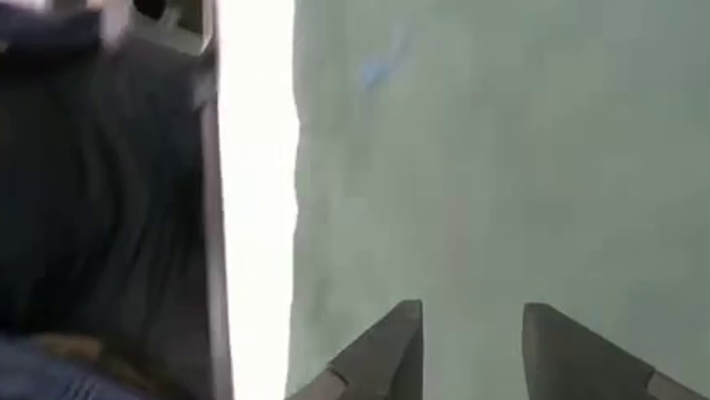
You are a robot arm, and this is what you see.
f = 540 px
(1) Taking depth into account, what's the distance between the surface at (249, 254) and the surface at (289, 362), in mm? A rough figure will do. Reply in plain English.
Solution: Taking depth into account, the surface at (249, 254) and the surface at (289, 362) are 58 millimetres apart.
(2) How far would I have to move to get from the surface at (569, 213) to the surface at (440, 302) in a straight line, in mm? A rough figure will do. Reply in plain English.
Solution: The segment joining the surface at (569, 213) and the surface at (440, 302) has a length of 57 millimetres.
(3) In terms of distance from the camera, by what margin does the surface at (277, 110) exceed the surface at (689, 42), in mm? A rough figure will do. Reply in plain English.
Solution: The surface at (277, 110) is more remote from the camera than the surface at (689, 42) by 121 millimetres.
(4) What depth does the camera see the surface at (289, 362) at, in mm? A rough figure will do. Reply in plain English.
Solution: The camera sees the surface at (289, 362) at a depth of 238 millimetres.
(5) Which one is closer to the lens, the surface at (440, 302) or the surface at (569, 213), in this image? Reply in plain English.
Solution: In this photo, of the surface at (440, 302) and the surface at (569, 213), the one closer to the camera is the surface at (569, 213).
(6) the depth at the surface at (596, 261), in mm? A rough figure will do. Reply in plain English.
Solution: Measured from the camera, the surface at (596, 261) is 159 millimetres away.
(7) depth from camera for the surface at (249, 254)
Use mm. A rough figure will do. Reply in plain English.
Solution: From the lens, the surface at (249, 254) is about 268 millimetres away.
